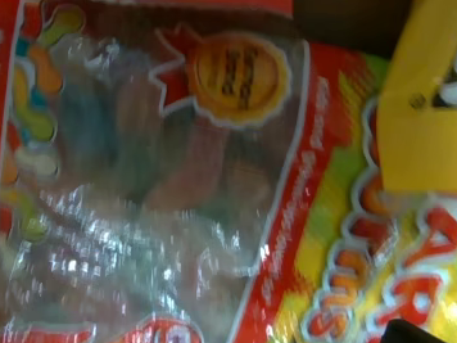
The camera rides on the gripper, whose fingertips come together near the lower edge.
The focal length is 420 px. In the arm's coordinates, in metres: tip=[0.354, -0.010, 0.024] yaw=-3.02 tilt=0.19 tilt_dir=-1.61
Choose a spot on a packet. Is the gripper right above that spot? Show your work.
Packet: pixel (190, 297)
Where the gripper would land: (177, 278)
Gap right in the image ≈ 0.004 m
Gap up in the image ≈ -0.006 m
Image right, in the arm's axes = (cos(yaw), sin(yaw)) = (cos(-3.02), sin(-3.02)) = (-0.993, -0.121)
Image up, in the arm's axes = (-sin(yaw), cos(yaw)) = (0.121, -0.993)
Move = gap right * image right + gap up * image up = 0.004 * (-0.993, -0.121) + (-0.006) * (0.121, -0.993) = (-0.005, 0.005) m
Target = tip + move = (0.354, -0.010) + (-0.005, 0.005) = (0.349, -0.005) m
Length of the move = sqrt((-0.005)^2 + 0.005^2) = 0.007 m
Lined up (within 0.02 m)? 0.007 < 0.02, so yes
